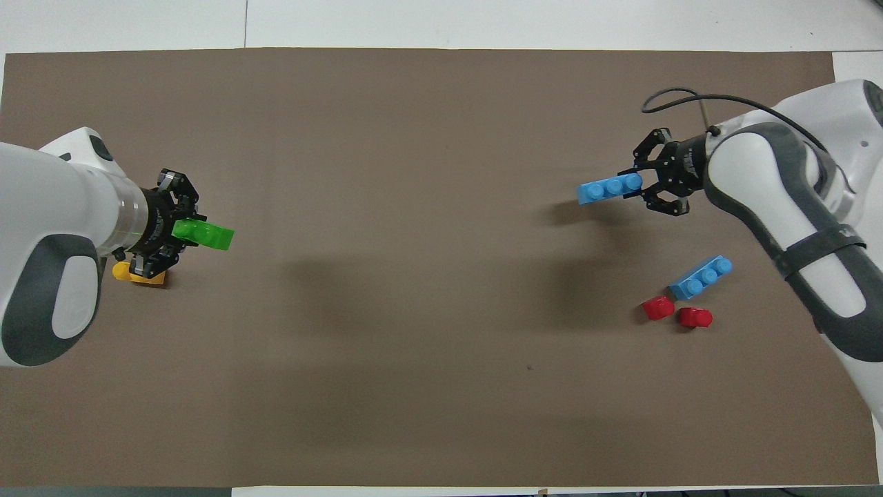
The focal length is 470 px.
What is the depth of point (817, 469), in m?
0.813
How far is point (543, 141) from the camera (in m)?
0.881
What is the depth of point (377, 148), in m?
0.880
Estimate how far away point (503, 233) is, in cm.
86.1
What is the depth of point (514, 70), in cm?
89.3
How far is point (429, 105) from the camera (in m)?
0.889
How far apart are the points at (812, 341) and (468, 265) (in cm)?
63.0
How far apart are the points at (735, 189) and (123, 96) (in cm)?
100.9
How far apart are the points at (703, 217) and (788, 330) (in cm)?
24.7
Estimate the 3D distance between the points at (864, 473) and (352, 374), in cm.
89.5
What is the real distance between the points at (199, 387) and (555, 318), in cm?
63.6
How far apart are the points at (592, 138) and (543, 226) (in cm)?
19.1
